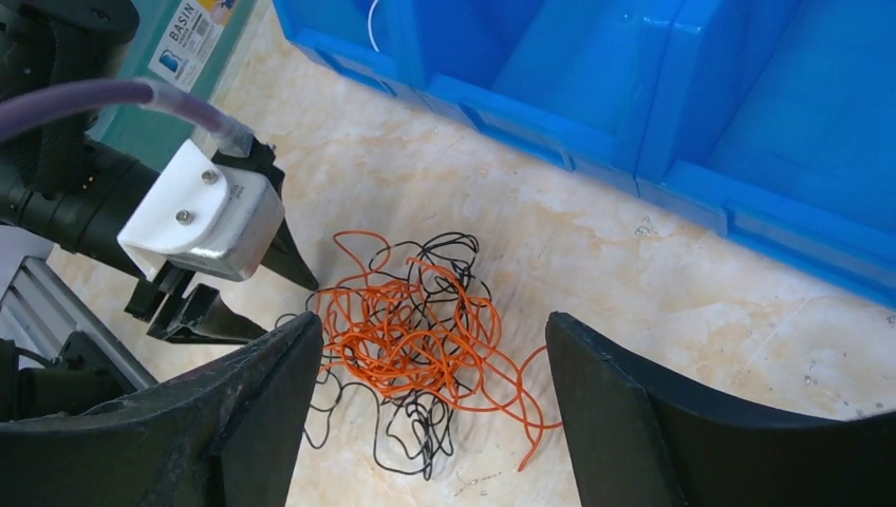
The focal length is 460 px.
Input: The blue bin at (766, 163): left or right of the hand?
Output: right
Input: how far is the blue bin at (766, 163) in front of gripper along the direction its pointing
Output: ~0.107 m
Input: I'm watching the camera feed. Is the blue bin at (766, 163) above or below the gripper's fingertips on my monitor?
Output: above
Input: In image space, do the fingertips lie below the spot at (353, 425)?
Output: no
